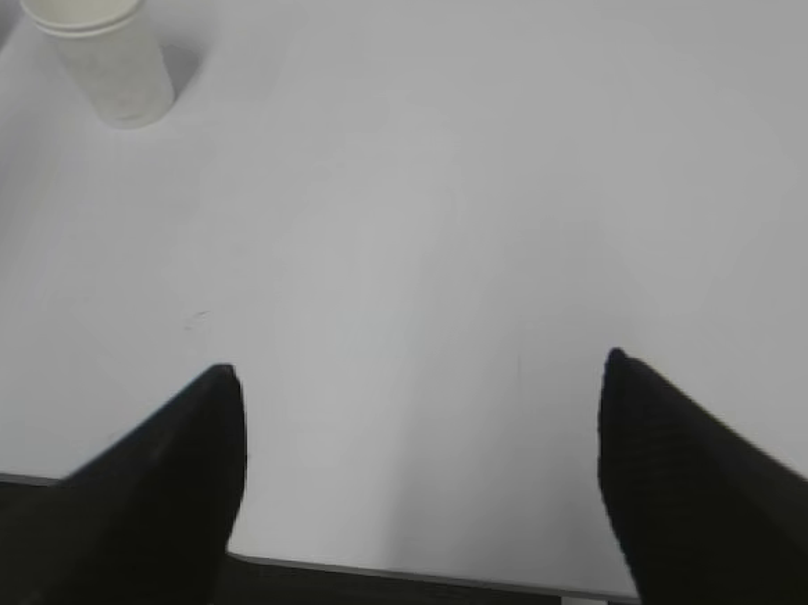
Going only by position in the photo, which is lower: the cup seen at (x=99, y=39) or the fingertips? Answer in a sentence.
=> The fingertips are lower in the photo.
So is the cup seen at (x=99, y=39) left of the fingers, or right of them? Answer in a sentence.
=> The cup seen at (x=99, y=39) is positioned to the gripper's left.
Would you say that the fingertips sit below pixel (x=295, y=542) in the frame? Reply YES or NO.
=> NO.
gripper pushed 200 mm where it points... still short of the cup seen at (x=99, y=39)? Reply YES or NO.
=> YES.
